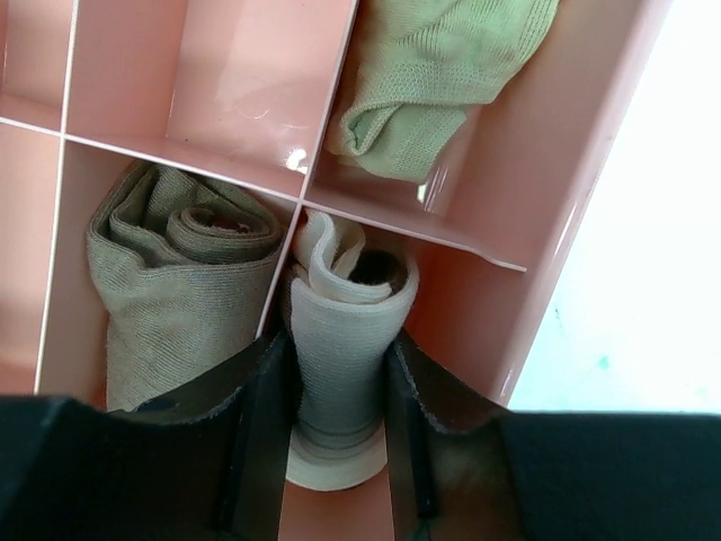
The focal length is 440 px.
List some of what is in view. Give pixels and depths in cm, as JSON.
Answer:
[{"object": "tan sock", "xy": [169, 293], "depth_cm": 12.6}, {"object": "green sock", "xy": [434, 79], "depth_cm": 13.7}, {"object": "banded sock", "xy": [344, 338], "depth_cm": 11.6}]

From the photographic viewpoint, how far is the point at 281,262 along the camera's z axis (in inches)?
4.97

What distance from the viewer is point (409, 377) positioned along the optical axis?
92 mm

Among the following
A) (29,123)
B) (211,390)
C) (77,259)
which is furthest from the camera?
(77,259)

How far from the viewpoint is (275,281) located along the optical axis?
12.8cm

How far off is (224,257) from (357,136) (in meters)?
0.057

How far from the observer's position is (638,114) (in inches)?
6.86

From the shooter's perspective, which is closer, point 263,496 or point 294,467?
point 263,496

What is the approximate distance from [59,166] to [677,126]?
21.7cm

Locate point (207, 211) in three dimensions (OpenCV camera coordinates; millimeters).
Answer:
(-52, -22, 153)

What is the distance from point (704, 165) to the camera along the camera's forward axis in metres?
0.182

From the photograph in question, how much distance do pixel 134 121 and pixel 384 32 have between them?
83 millimetres

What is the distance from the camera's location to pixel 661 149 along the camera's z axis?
7.04 inches

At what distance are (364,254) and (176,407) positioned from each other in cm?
7.4

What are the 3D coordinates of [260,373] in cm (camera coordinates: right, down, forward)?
(-2.1, 2.1, 9.3)

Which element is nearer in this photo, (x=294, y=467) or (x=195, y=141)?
(x=294, y=467)

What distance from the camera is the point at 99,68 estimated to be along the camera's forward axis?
0.112m

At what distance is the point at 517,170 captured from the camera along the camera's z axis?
0.132 m
